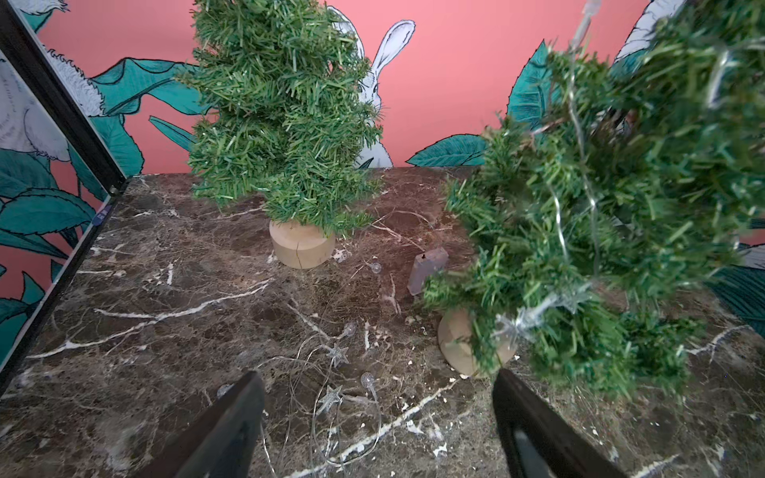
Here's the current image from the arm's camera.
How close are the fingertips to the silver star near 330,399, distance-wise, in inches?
11.2
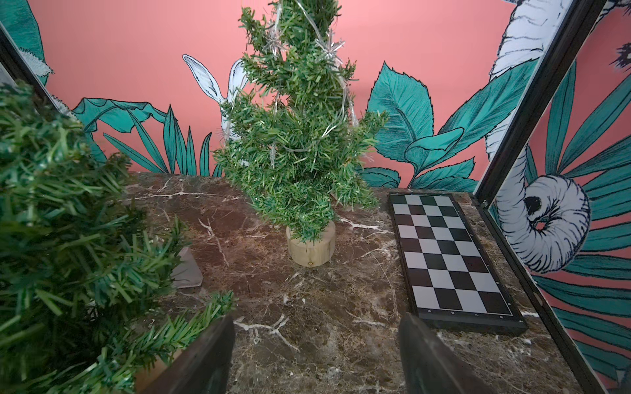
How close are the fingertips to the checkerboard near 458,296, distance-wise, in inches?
13.1
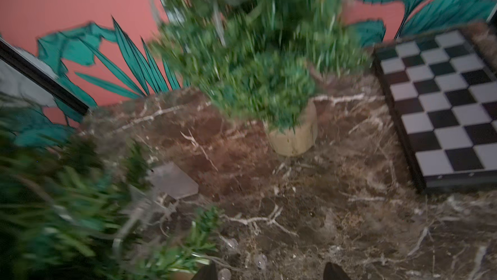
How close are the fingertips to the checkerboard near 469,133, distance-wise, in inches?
12.6
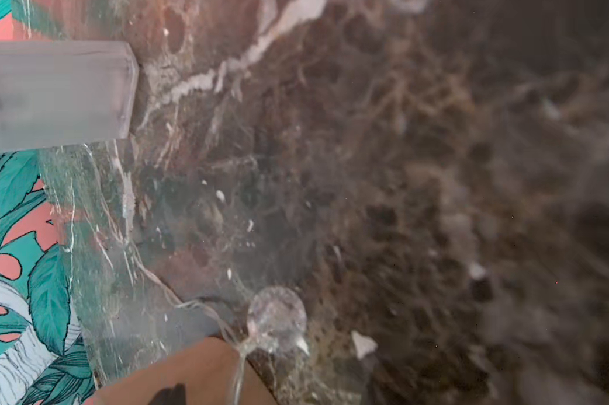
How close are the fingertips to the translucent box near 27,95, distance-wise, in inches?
6.1
